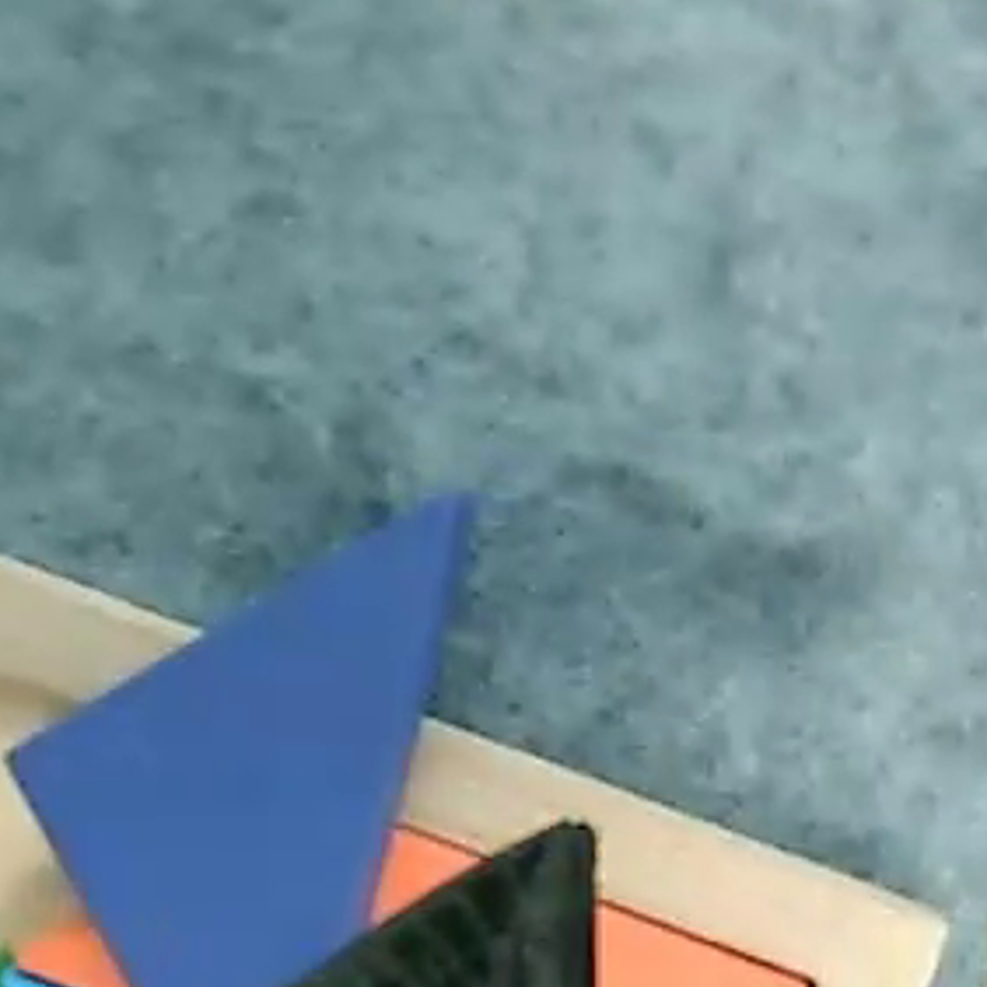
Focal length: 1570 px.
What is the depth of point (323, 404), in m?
0.16
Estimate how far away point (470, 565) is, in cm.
15.9
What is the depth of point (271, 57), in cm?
16.0
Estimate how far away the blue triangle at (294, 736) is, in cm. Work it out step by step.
True size: about 2.7 cm
Endpoints: (225, 623), (377, 870)
Size in the image = sqrt((377 - 225)^2 + (870 - 623)^2) = 290 px
Depth = focal length * true size / size in the image = 1570 * 2.7 / 290 = 14.6 cm
